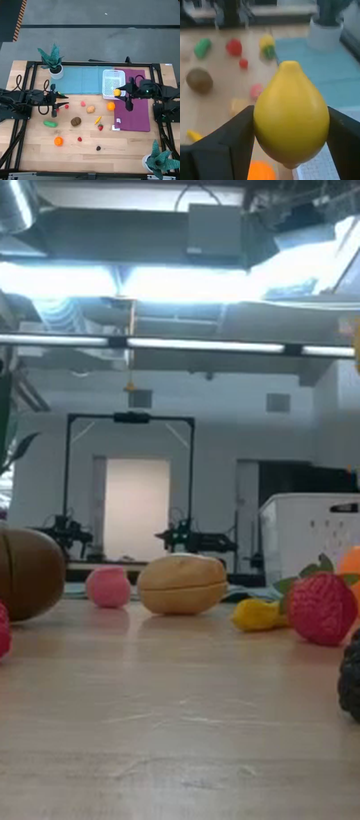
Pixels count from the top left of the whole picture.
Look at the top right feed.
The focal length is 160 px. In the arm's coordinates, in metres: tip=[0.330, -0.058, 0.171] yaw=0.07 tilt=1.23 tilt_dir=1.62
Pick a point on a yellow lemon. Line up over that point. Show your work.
Yellow lemon: at (291, 120)
Spot straight below the gripper: (285, 116)
Gap right in the picture ≈ 0.000 m
Gap up in the picture ≈ -0.020 m
Picture right, in the arm's axes = (cos(yaw), sin(yaw)) = (cos(0.07), sin(0.07)) = (0.998, 0.070)
Picture up, in the arm's axes = (-sin(yaw), cos(yaw)) = (-0.070, 0.998)
Move = gap right × picture right + gap up × picture up = 0.000 × (0.998, 0.070) + (-0.020) × (-0.070, 0.998) = (0.001, -0.020) m
Target = tip + move = (0.330, -0.058) + (0.001, -0.020) = (0.331, -0.078) m
Distance to move = √(0.001² + (-0.020)²) = 0.02002 m
Lined up already (within 0.02 m)? 0.02002 ≥ 0.02, so no
